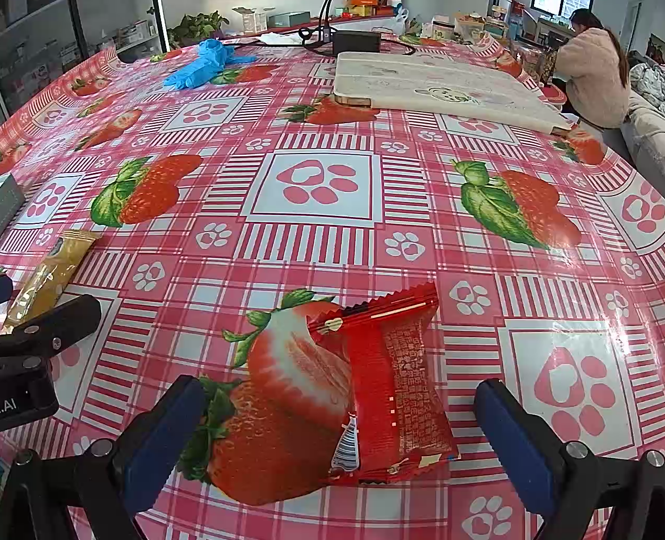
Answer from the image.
Query: For this photo, is pixel (242, 75) or pixel (240, 342) closer to the camera?
Result: pixel (240, 342)
Query: What's the distance to pixel (272, 106) from the camera position (meters)? Number only.
Result: 0.266
Query: Any idea how far pixel (408, 61) is from pixel (602, 371) (meters)? Number only.
Result: 0.394
Query: I'd like the distance from the camera to pixel (602, 371). Measure in meters. Number only.
Result: 0.106
Query: Estimate the camera's range to pixel (250, 377). Measure in meters. Number only.
Result: 0.115
Query: What is the distance between the camera and pixel (403, 24) (meters)? Number only.
Result: 2.663
Query: Pixel (408, 61) — depth (meters)? Number only.
Result: 0.343
Query: Find the real distance, not the image one, between pixel (272, 106) and pixel (242, 75). Measure in meters. Number only.
Result: 0.134
